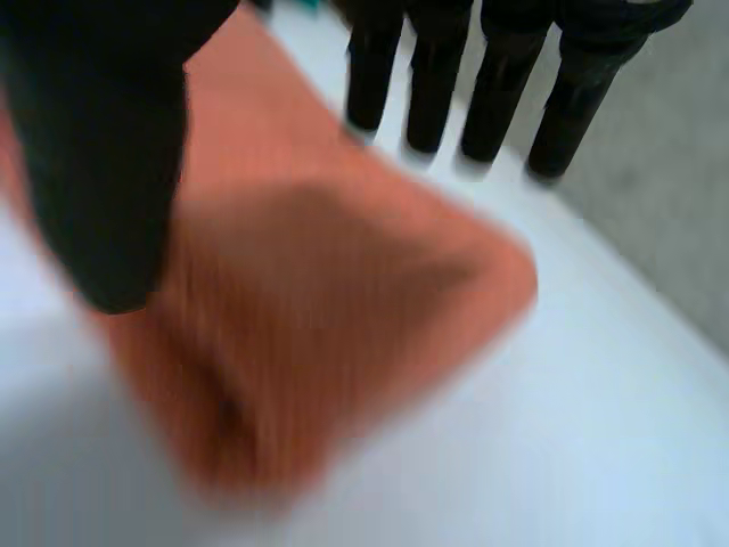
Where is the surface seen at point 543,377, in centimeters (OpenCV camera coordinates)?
(11.0, 6.5, 26.8)

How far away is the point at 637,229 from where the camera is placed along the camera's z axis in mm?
559

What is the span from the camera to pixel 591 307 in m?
0.404

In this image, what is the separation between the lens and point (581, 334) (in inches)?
13.64

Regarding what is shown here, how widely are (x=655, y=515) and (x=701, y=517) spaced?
2.00 inches

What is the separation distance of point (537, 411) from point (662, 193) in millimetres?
435

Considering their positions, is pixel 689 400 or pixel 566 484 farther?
pixel 689 400

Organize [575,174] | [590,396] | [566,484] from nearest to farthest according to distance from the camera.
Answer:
[566,484]
[590,396]
[575,174]

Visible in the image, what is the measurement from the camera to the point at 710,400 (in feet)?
1.383

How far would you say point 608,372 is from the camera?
1.077ft

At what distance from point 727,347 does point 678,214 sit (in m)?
0.167

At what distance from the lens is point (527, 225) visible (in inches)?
18.52

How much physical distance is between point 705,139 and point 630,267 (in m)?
0.166

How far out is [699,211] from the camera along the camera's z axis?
20.42 inches

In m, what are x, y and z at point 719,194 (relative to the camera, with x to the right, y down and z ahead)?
(0.409, -0.086, 0.506)

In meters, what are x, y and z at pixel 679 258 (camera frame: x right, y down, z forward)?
(0.386, -0.014, 0.539)

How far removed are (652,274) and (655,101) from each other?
8.16 inches

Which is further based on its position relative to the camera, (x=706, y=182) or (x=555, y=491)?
(x=706, y=182)

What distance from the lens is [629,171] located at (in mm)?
553

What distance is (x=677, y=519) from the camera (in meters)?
0.247

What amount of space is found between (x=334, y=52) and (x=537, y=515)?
19.03 inches

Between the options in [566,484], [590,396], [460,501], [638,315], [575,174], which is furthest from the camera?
[575,174]

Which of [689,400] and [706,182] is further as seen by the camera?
[706,182]
